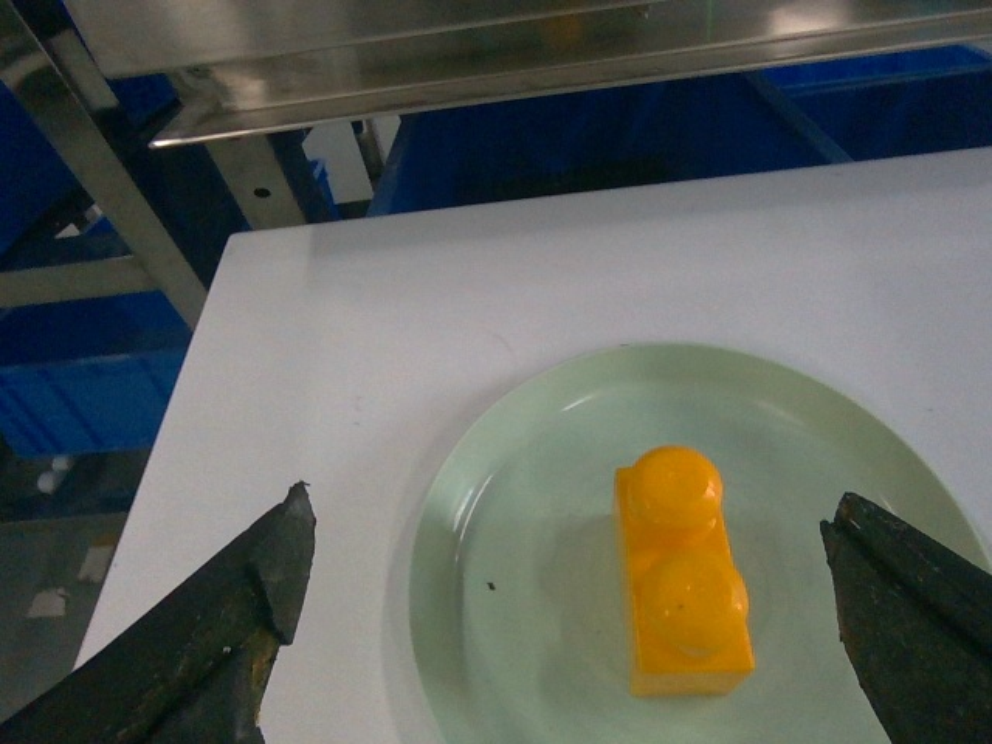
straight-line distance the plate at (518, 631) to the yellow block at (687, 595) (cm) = 7.2
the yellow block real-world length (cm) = 7.0
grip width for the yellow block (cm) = 2.8
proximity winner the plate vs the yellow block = yellow block
